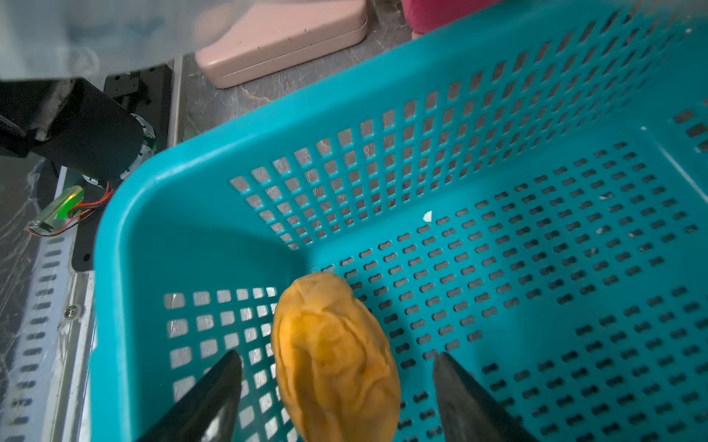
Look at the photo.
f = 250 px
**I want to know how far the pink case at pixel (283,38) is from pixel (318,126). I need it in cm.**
about 17.1 cm

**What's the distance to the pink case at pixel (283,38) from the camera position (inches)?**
about 8.7 in

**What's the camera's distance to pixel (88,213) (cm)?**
about 21.7 cm

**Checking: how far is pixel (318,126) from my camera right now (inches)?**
about 4.0 in

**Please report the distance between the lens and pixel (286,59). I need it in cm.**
about 23.4 cm

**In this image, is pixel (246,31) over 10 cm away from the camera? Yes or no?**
yes

